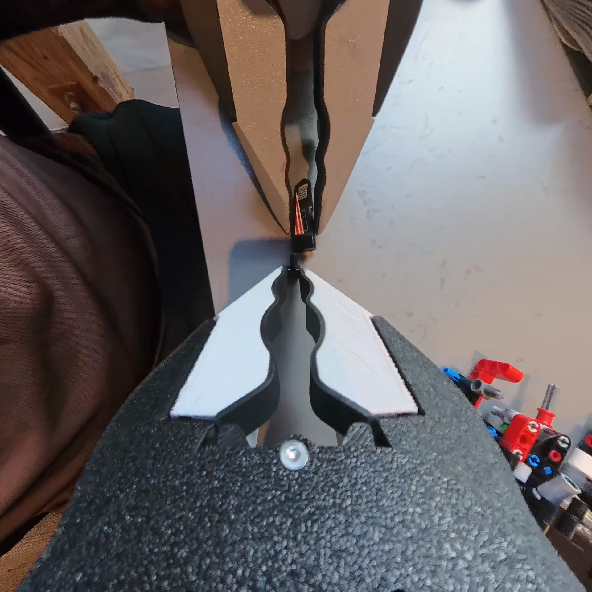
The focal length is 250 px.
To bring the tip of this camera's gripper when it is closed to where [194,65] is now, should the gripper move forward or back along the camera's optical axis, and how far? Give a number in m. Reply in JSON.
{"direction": "forward", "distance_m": 0.021}

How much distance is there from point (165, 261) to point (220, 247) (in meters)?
0.114

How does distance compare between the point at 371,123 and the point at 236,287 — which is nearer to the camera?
the point at 371,123

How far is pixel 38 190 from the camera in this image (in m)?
0.167

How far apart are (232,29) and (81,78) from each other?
0.924 m

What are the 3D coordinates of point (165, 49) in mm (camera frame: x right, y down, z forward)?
(-485, -914, 920)

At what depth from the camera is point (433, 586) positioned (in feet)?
0.120

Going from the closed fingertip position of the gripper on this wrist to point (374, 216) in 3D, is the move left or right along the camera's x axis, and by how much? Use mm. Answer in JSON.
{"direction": "right", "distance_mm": 52}

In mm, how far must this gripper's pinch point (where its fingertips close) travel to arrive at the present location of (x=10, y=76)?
1381

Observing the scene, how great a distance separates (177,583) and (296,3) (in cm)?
18.5

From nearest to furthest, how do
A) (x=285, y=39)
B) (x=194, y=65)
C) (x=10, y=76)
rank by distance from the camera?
(x=285, y=39), (x=194, y=65), (x=10, y=76)

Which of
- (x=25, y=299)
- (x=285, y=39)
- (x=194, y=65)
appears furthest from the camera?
(x=194, y=65)

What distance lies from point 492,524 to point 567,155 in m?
0.240

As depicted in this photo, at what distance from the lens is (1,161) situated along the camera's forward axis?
0.158 meters

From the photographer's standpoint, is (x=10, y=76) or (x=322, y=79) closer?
(x=322, y=79)

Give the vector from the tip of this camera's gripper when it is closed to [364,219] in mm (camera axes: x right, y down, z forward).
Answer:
(46, -36, 11)

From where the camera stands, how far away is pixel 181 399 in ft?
0.218

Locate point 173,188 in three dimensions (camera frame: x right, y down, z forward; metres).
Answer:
(-0.130, -0.114, 0.263)

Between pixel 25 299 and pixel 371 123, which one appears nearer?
pixel 371 123

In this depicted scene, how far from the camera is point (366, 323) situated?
9.4 centimetres

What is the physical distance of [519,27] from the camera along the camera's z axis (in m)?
0.181

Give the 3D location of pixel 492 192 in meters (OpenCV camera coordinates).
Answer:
(0.132, -0.069, 0.167)

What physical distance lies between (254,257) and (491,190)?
0.539 ft

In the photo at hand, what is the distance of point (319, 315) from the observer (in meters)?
0.099

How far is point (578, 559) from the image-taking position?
0.099 m

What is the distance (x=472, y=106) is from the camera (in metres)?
0.174

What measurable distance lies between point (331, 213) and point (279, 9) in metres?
0.084
